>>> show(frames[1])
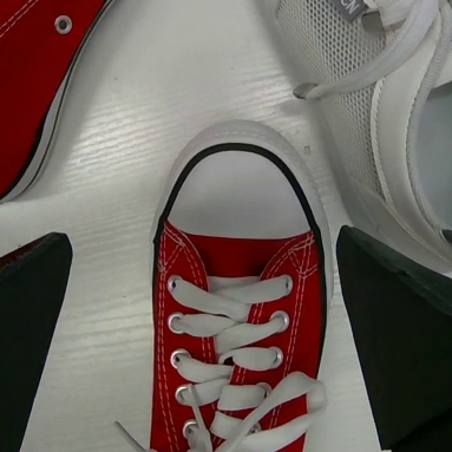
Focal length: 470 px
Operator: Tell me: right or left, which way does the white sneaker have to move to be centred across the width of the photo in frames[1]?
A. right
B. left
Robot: B
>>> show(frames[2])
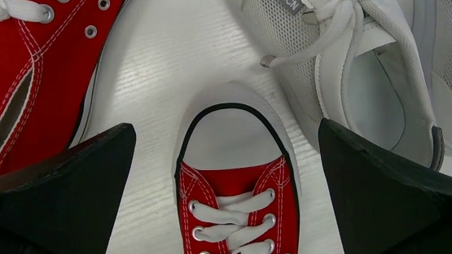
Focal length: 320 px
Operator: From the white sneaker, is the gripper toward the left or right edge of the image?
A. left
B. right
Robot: A
